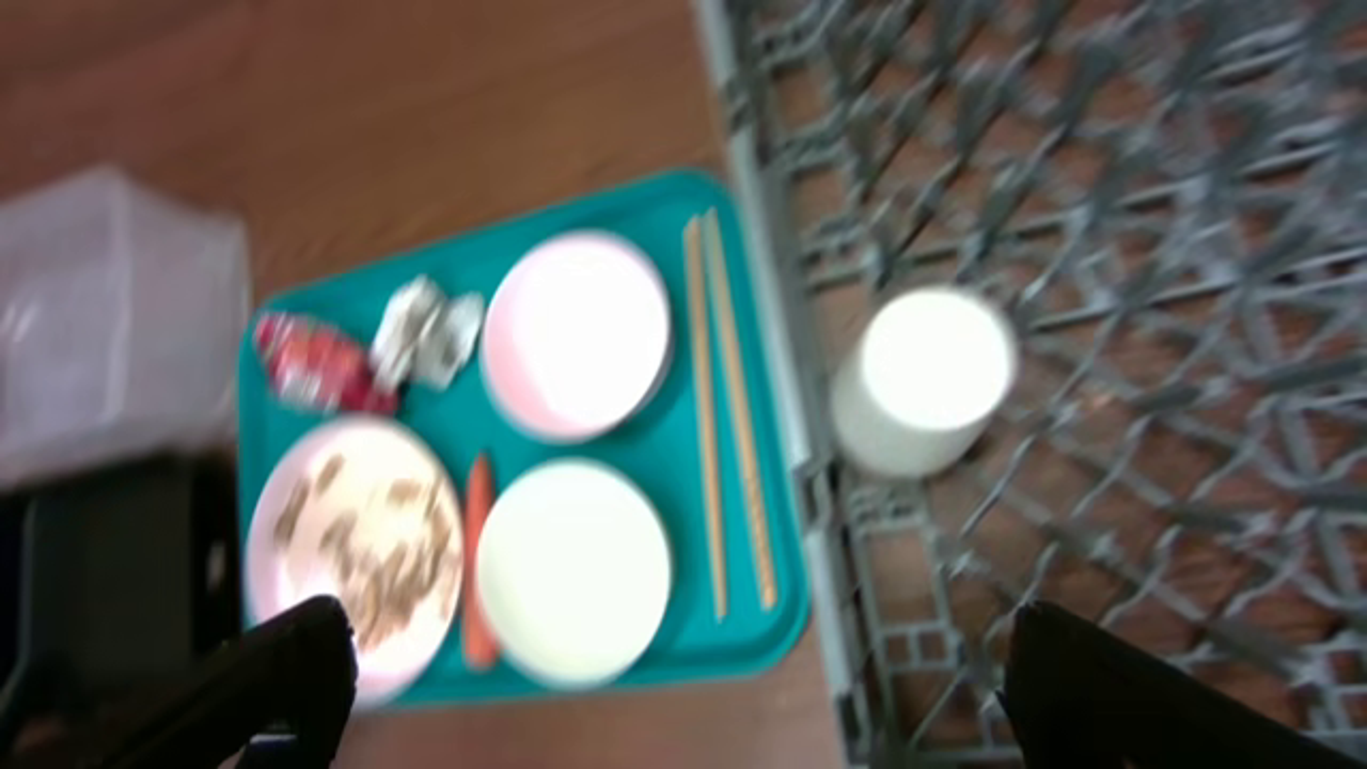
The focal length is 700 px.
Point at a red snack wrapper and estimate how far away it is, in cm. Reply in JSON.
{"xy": [315, 364], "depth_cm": 50.4}
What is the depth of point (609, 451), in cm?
43.9
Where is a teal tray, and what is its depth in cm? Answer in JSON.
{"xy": [699, 650], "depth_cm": 40.2}
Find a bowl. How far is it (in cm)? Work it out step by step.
Location: (571, 556)
Edges: (525, 475), (623, 670)
Size in pixels = sqrt((623 - 525)**2 + (670 - 475)**2) = 218 px
Actual size ~ 12.0 cm
Distance from the camera = focal length * actual size / size in pixels = 700 * 12.0 / 218 = 38.5 cm
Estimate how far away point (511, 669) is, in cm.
43.7
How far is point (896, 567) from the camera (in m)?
0.37
